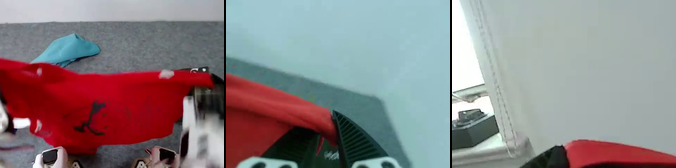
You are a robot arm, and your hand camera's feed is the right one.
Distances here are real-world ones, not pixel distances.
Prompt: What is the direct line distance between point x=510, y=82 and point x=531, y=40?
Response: 0.096 m

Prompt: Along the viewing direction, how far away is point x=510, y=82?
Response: 0.630 m

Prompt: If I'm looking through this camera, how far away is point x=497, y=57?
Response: 0.625 m

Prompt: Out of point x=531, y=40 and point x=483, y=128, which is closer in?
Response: Point x=531, y=40

